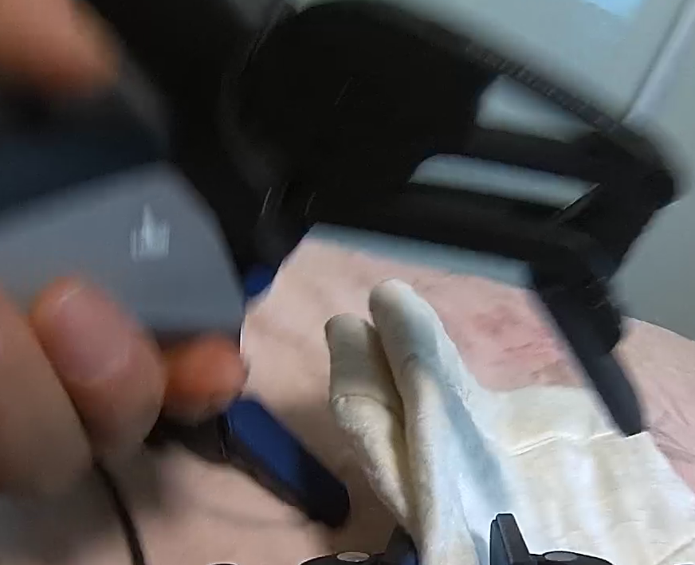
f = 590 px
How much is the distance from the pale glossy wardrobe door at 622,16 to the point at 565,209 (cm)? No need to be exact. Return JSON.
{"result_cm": 80}
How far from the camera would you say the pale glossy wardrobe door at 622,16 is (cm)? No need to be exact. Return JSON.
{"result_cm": 76}
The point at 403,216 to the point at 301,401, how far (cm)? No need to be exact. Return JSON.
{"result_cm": 12}
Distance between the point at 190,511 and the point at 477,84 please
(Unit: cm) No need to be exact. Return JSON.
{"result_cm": 15}
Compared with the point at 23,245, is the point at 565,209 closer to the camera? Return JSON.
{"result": false}
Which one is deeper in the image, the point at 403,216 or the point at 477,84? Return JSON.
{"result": "point at 403,216"}
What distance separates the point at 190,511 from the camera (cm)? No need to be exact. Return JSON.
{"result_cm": 18}
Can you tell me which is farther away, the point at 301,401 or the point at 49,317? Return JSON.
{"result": "point at 301,401"}
